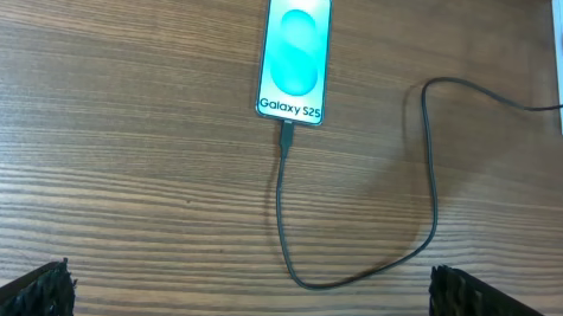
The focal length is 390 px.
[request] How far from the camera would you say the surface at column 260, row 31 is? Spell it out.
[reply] Thirty-nine centimetres.
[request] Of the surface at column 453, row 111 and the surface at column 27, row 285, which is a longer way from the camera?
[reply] The surface at column 453, row 111.
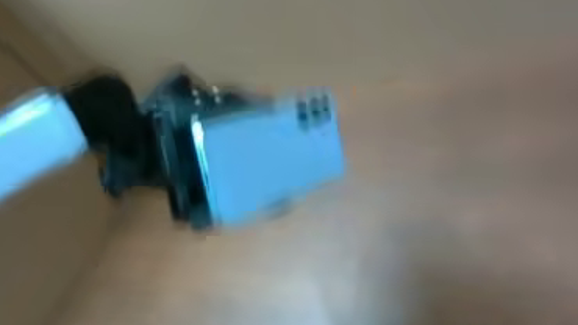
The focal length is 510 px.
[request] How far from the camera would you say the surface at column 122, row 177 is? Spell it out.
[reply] Forty-six centimetres.
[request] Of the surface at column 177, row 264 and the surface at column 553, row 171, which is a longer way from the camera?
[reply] The surface at column 177, row 264.
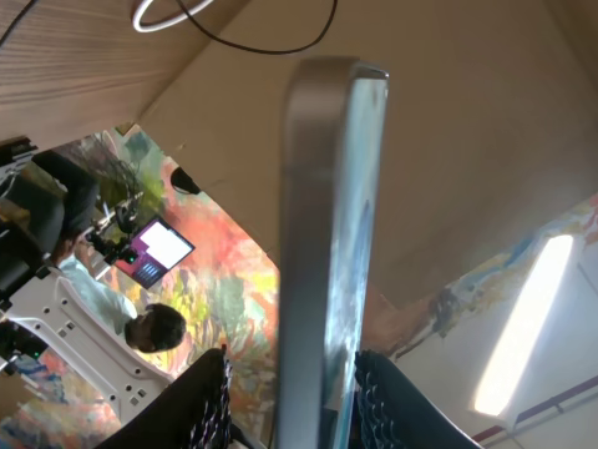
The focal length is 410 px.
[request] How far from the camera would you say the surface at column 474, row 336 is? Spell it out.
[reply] Two hundred ninety-seven centimetres.
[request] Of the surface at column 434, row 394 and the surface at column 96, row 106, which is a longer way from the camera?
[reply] The surface at column 434, row 394.
